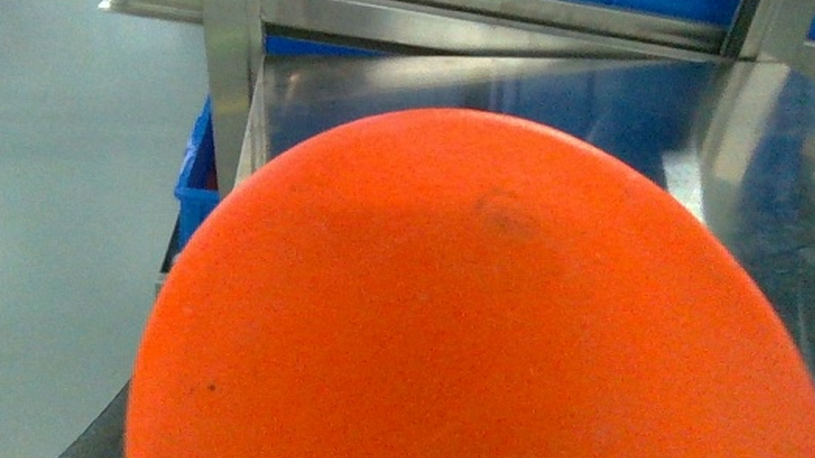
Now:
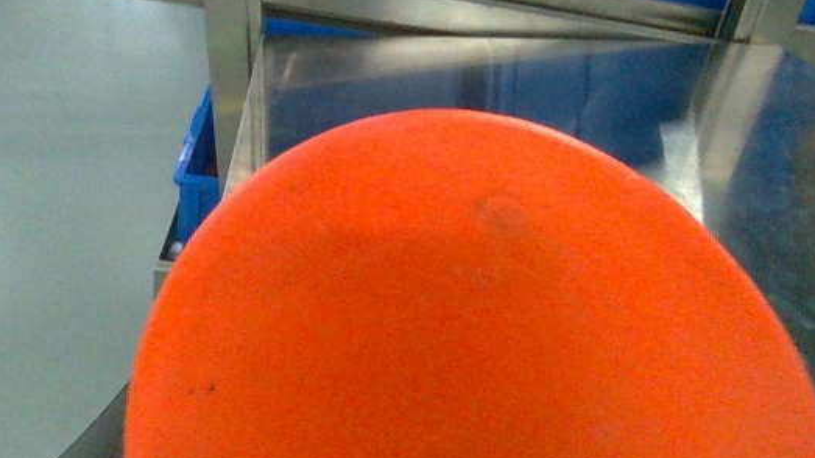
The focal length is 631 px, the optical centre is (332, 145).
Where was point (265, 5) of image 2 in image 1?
[266, 24]
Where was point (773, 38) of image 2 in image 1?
[780, 56]
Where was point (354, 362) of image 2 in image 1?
moved
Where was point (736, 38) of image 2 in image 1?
[742, 56]
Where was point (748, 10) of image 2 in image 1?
[755, 28]
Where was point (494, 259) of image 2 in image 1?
moved
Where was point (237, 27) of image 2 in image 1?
[237, 46]
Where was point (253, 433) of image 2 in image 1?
moved
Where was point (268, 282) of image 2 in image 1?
moved
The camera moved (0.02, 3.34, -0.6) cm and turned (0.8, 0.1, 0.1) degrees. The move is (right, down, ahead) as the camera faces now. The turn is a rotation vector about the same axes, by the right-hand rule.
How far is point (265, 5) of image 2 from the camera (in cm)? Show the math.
Same point in image 1: (266, 24)
Lens distortion: small
Without the rotation = (266, 24) rotated by (-0.8, -0.1, -0.1) degrees = (265, 33)
Parallax in y = 33 − 5 = 28 px
Pixels from centre = 33 − 145 = -112 px
Depth = (focal length × move down − pixels from centre × move ahead) / parallax = (631 × 3.34 − (-112) × (-0.6)) / 28 = (2107.54 − 67.2) / 28 = 2040.34 / 28 = 72.9 cm
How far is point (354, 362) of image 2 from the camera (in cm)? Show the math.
Same point in image 1: it moved, so can't triangulate
Depth by eye ≈ 6.7 cm
